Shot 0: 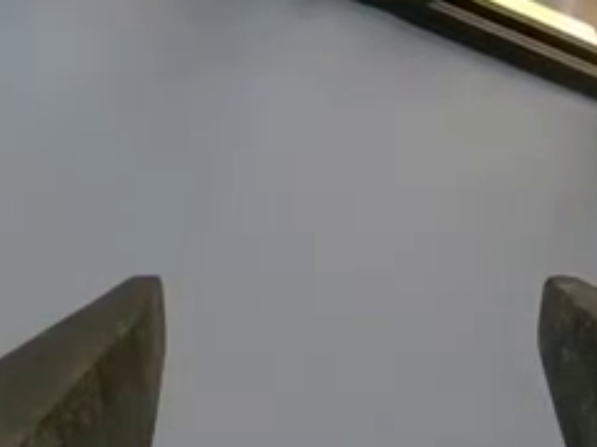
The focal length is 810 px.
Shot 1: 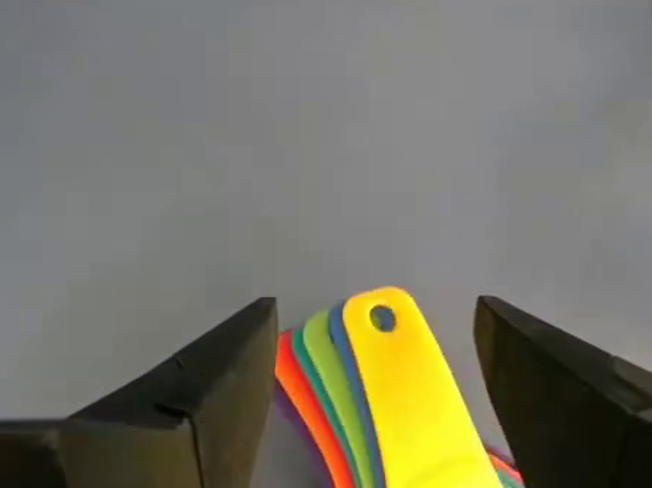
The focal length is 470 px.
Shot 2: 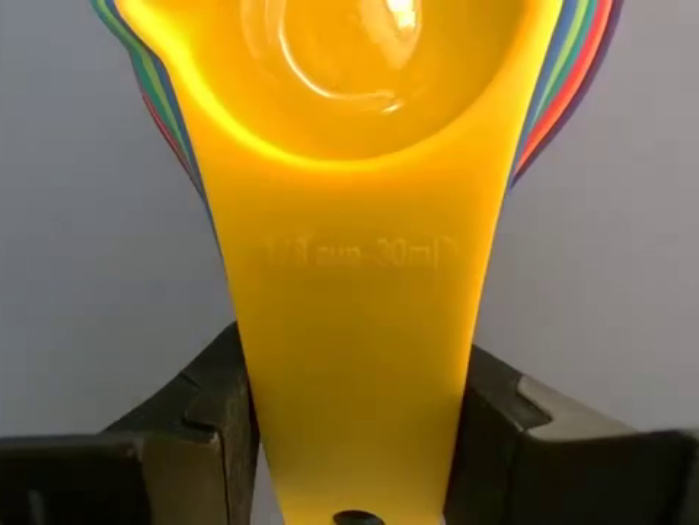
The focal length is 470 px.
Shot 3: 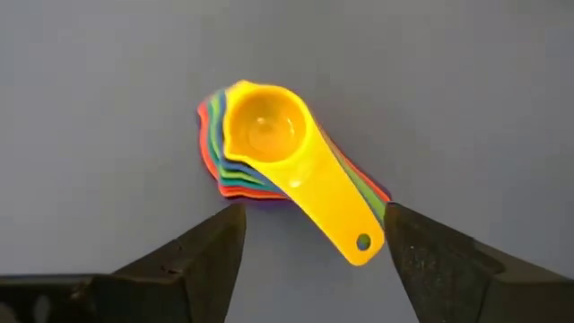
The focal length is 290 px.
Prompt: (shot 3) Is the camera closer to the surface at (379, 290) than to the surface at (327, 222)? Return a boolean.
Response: false

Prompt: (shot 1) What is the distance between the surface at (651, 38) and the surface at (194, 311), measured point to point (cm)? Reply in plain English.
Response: Straight-line distance, the surface at (651, 38) to the surface at (194, 311): 35.9 cm.

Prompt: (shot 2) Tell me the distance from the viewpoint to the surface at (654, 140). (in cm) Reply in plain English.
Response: Judging by eye, the surface at (654, 140) is 16.4 cm from the camera.

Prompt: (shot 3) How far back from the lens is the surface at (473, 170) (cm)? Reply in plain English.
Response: In camera coordinates, the surface at (473, 170) has a depth of 25.3 cm.

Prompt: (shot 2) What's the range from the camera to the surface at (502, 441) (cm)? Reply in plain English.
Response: The camera sees the surface at (502, 441) at a depth of 6.9 cm.

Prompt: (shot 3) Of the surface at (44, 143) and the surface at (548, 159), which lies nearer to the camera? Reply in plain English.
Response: Of the two, the surface at (44, 143) and the surface at (548, 159), the one nearest the camera is the surface at (44, 143).

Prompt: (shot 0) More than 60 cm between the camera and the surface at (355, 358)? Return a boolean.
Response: false

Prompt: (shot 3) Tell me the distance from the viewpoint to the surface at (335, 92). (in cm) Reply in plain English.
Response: Along the camera's viewing axis, the surface at (335, 92) is 26.1 cm out.

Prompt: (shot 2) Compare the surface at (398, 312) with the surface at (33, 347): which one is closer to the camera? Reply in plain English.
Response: Of the surface at (33, 347) and the surface at (398, 312), the one nearer the lens is the surface at (398, 312).

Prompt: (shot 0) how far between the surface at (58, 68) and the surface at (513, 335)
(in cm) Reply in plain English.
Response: Measured in 3D, the distance from the surface at (58, 68) to the surface at (513, 335) is 26.5 cm.

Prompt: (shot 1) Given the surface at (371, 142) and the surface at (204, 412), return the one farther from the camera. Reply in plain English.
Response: Comparing how far the surface at (371, 142) and the surface at (204, 412) are from the camera, the farther is the surface at (371, 142).

